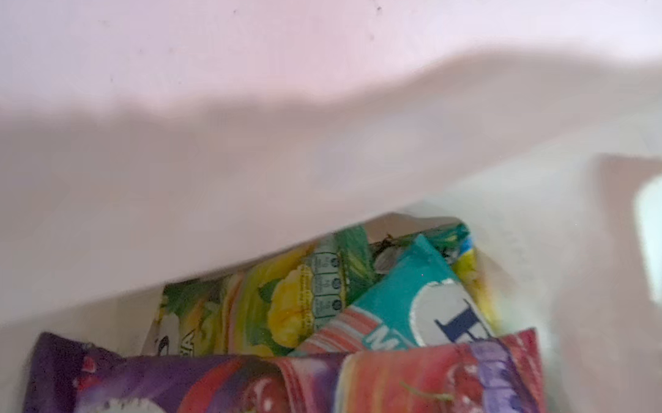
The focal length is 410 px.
the red berry snack at (x=427, y=405) z distance from camera	111 millimeters
d(point (x=258, y=345), the red berry snack at (x=427, y=405))	88 millimeters
viewer distance to point (x=224, y=345)	187 millimeters
point (x=284, y=293) ↔ point (x=380, y=398) distance	77 millimeters
closest to lens, point (x=354, y=13) or point (x=284, y=293)	Point (x=284, y=293)
